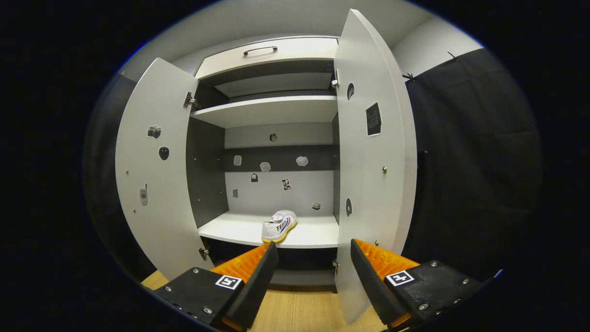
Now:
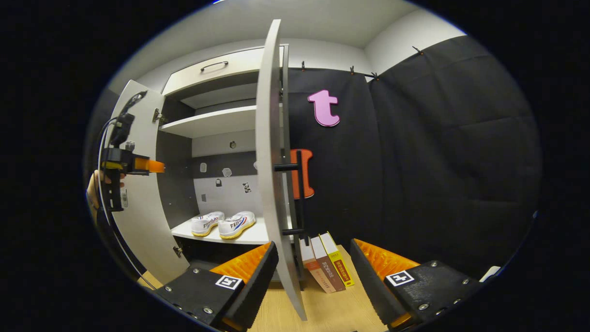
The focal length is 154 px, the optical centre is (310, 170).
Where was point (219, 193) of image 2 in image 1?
[254, 189]
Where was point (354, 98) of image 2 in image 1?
hidden
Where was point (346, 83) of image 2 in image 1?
hidden
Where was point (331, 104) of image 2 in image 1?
hidden
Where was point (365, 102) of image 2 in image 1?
hidden
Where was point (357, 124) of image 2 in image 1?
hidden
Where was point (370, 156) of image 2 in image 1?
hidden
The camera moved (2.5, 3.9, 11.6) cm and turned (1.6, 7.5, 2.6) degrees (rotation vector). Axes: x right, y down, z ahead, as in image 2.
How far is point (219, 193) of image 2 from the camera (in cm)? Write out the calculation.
In image 1: (254, 189)
Lens distortion: too large to triangulate
Depth by eye ≈ 61.8 cm
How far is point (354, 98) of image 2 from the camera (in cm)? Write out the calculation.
In image 1: hidden, so can't triangulate
Depth by eye ≈ 91.5 cm
